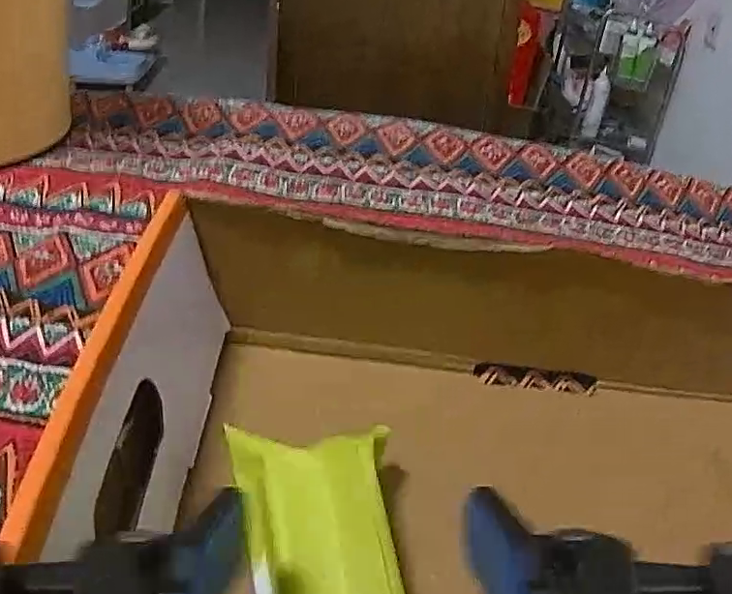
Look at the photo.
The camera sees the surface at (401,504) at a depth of 10.0 in.
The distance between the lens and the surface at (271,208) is 10.9 in.
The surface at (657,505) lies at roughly 10.5 in from the camera.
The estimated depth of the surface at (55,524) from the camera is 6.0 in.
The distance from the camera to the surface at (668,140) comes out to 73.3 in.
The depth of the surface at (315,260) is 11.4 in.
